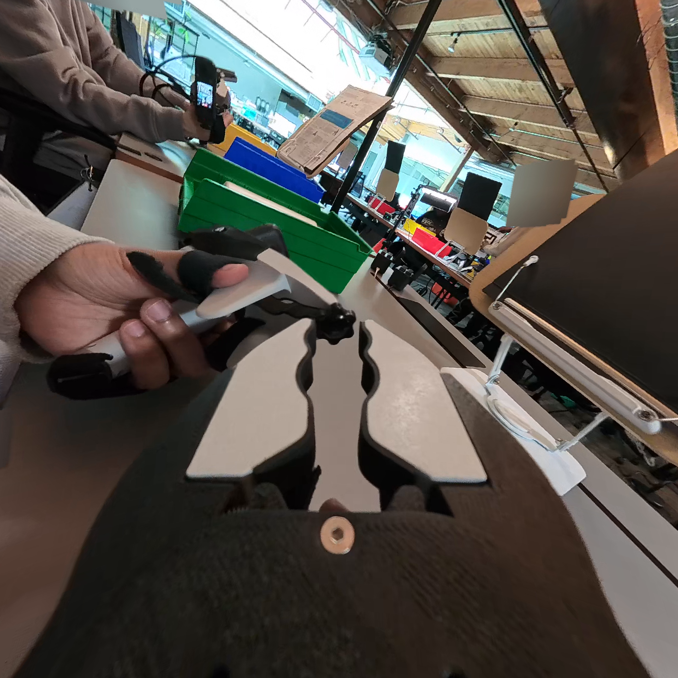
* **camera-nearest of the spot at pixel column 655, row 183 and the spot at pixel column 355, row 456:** The spot at pixel column 355, row 456.
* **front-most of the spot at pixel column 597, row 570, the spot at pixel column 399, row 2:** The spot at pixel column 597, row 570.
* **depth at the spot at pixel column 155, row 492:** 0.06 m.
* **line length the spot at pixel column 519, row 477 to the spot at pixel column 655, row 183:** 0.55 m.
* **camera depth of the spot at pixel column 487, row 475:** 0.07 m.
